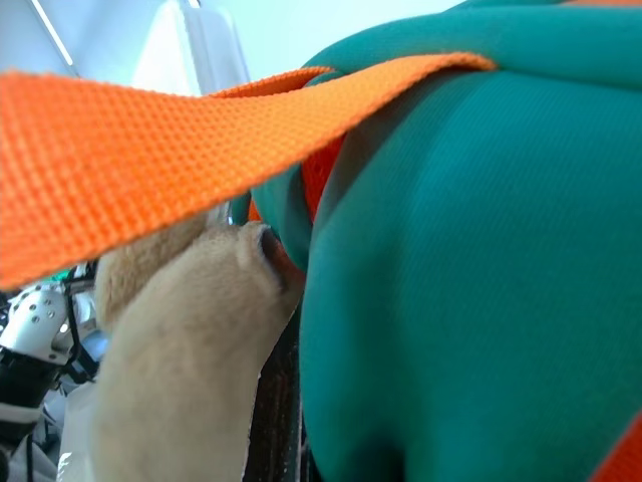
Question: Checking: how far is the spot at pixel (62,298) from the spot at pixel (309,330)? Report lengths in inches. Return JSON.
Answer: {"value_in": 13.0}

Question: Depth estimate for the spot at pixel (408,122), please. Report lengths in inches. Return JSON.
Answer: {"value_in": 2.1}

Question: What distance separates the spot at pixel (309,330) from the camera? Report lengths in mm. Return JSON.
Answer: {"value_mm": 63}

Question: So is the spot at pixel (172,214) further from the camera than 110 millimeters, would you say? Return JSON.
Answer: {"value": false}

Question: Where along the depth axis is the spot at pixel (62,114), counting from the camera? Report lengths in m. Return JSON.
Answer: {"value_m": 0.047}

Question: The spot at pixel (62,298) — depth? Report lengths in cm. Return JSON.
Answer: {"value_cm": 31.9}

